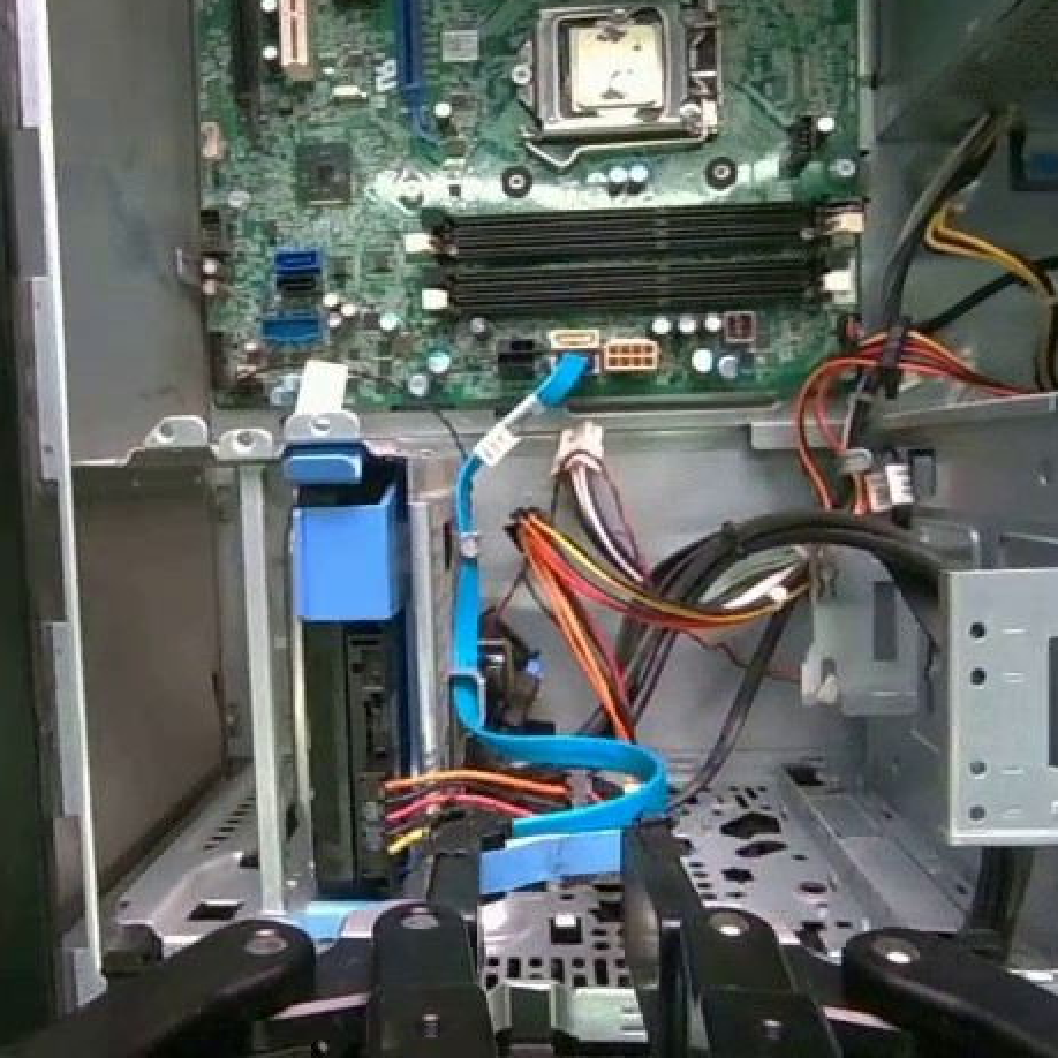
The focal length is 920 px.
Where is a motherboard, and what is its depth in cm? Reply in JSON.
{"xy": [485, 164], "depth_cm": 34.6}
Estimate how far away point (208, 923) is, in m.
0.227
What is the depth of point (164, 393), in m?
0.320
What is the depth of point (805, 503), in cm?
35.6
